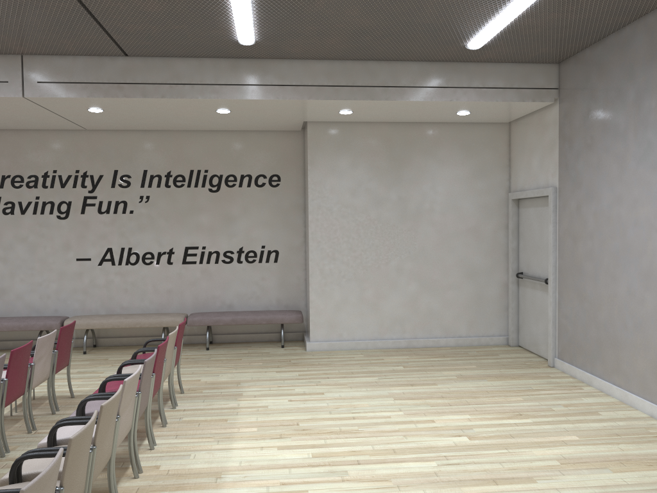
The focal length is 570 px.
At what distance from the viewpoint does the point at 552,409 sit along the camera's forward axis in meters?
5.91

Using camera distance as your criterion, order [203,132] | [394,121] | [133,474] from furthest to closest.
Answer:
[203,132], [394,121], [133,474]

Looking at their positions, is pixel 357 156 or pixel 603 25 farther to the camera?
pixel 357 156

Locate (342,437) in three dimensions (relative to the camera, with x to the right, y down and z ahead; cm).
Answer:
(13, 174, 520)

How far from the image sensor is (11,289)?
9142mm

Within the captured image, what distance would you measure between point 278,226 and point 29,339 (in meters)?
4.42

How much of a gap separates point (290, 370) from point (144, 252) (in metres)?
3.42

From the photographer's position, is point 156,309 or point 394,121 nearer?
point 394,121

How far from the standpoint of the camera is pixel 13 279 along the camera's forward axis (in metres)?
9.14

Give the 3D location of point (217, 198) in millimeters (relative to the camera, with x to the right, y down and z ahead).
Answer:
(-1828, -809, 9399)

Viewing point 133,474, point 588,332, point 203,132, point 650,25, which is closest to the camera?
point 133,474

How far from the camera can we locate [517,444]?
4982 mm

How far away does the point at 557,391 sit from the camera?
6.51m

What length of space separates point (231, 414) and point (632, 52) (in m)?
5.59

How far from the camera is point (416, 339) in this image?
893 cm

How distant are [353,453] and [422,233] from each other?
4681mm

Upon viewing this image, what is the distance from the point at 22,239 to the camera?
29.9ft

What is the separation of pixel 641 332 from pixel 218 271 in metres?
6.22

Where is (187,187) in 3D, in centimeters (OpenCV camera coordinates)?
(-231, -97, 935)

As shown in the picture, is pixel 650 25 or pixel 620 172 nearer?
pixel 650 25

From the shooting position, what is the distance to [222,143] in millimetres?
9377

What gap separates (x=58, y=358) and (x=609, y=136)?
648 centimetres

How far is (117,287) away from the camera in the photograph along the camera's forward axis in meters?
9.30
